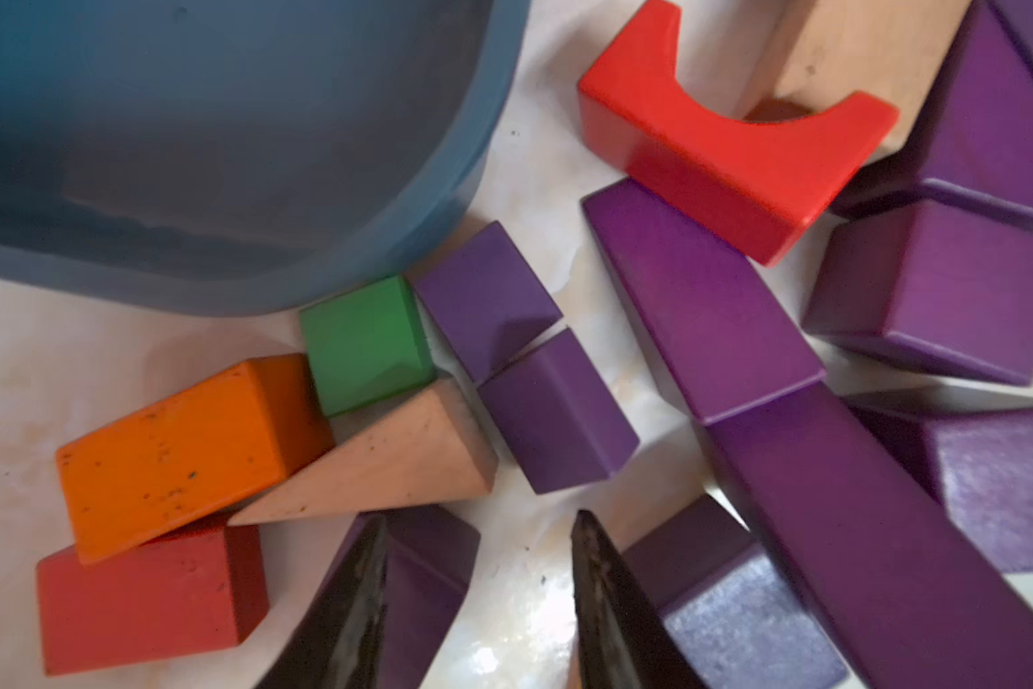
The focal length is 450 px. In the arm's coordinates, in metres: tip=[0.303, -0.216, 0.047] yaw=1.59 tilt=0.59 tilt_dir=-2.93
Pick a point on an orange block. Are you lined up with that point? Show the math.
Orange block: pixel (188, 456)
Where the gripper would land: (489, 479)
Offset right in the picture ≈ -0.072 m
Offset up in the picture ≈ 0.011 m
Picture right, in the arm's axes = (cos(yaw), sin(yaw)) = (cos(1.59), sin(1.59)) = (-0.019, 1.000)
Picture up, in the arm's axes = (-sin(yaw), cos(yaw)) = (-1.000, -0.019)
Move = offset right × picture right + offset up × picture up = -0.072 × (-0.019, 1.000) + 0.011 × (-1.000, -0.019) = (-0.010, -0.072) m
New position = tip + move = (0.303, -0.216) + (-0.010, -0.072) = (0.293, -0.288) m
Length of the move = √((-0.010)² + (-0.072)²) = 0.073 m
Lined up (within 0.02 m)? 0.073 ≥ 0.02, so no
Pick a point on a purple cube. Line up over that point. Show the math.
Purple cube: pixel (730, 355)
Where the gripper would land: (489, 479)
Offset right in the picture ≈ 0.058 m
Offset up in the picture ≈ 0.035 m
Picture right, in the arm's axes = (cos(yaw), sin(yaw)) = (cos(1.59), sin(1.59)) = (-0.019, 1.000)
Picture up, in the arm's axes = (-sin(yaw), cos(yaw)) = (-1.000, -0.019)
Move = offset right × picture right + offset up × picture up = 0.058 × (-0.019, 1.000) + 0.035 × (-1.000, -0.019) = (-0.036, 0.057) m
New position = tip + move = (0.303, -0.216) + (-0.036, 0.057) = (0.267, -0.159) m
Length of the move = √((-0.036)² + 0.057²) = 0.067 m
Lined up before moving (within 0.02 m)? 0.067 ≥ 0.02, so no
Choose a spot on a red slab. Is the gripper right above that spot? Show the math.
Red slab: pixel (175, 598)
Where the gripper would land: (489, 479)
Offset right in the picture ≈ -0.085 m
Offset up in the picture ≈ -0.027 m
Picture right, in the arm's axes = (cos(yaw), sin(yaw)) = (cos(1.59), sin(1.59)) = (-0.019, 1.000)
Picture up, in the arm's axes = (-sin(yaw), cos(yaw)) = (-1.000, -0.019)
Move = offset right × picture right + offset up × picture up = -0.085 × (-0.019, 1.000) + (-0.027) × (-1.000, -0.019) = (0.029, -0.084) m
New position = tip + move = (0.303, -0.216) + (0.029, -0.084) = (0.332, -0.300) m
Length of the move = √(0.029² + (-0.084)²) = 0.089 m
Lined up (within 0.02 m)? 0.089 ≥ 0.02, so no
